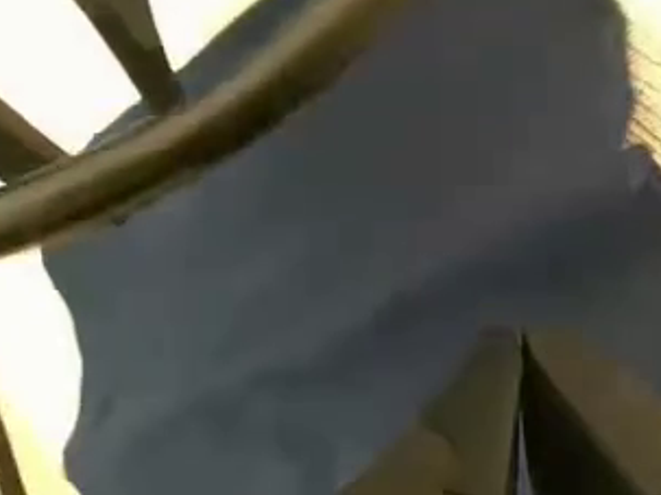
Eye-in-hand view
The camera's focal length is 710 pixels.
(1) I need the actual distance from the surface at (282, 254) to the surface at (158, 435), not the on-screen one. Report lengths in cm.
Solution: 9.0
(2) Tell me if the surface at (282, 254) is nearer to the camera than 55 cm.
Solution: Yes.
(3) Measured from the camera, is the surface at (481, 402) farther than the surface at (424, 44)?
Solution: No.
